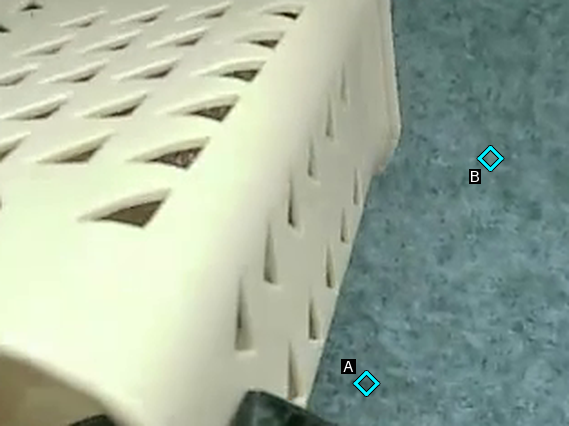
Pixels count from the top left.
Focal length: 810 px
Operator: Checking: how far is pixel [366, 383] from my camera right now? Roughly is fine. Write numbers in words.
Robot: ten inches
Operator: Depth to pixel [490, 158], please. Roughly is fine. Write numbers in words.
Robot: eleven inches
